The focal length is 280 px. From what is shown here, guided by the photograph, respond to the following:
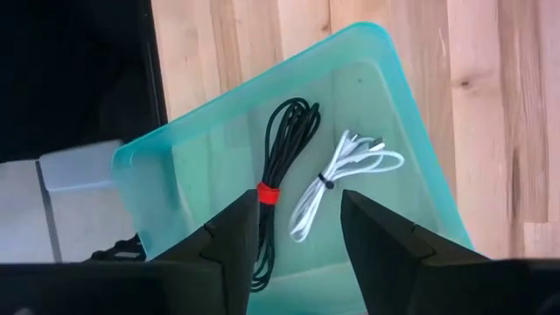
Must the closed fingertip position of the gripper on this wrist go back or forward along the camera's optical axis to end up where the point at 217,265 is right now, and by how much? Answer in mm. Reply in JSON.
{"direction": "back", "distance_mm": 53}

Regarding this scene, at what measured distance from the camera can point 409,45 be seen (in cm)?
22.6

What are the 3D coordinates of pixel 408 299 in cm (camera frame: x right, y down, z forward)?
(2.9, 3.3, 6.4)

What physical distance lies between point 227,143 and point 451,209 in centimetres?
21.0

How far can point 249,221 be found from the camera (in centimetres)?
8.2

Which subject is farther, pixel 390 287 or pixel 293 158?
pixel 293 158

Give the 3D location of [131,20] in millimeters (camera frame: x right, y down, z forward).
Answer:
(-169, -156, 325)

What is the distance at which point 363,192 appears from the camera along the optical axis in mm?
252

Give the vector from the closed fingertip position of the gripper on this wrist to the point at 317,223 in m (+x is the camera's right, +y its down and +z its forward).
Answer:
(0.026, 0.046, 0.161)

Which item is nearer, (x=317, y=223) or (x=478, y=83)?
(x=478, y=83)

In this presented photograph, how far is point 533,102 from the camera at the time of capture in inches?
8.03

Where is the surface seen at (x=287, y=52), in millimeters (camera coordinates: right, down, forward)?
(8, -95, 262)

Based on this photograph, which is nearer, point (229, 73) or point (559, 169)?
point (559, 169)

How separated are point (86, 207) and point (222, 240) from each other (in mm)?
1914

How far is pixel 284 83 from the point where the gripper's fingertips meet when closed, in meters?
0.161

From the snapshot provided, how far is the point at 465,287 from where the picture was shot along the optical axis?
1.88 inches

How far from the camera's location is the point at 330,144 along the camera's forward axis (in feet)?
0.842

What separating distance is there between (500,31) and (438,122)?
7.6 centimetres

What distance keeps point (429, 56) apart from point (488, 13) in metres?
0.047

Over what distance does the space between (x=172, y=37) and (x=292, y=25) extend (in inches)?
5.27

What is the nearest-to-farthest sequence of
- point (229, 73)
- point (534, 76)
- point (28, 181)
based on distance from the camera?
point (534, 76) → point (229, 73) → point (28, 181)

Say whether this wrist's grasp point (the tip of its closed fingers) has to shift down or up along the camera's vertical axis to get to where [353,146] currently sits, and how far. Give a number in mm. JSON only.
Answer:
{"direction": "up", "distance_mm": 26}

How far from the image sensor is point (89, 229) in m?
1.628

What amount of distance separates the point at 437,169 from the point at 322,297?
0.530 ft

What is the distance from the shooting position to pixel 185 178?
0.317 meters

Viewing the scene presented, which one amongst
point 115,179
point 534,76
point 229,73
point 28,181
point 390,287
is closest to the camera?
point 390,287

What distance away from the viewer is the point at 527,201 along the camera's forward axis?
213 millimetres
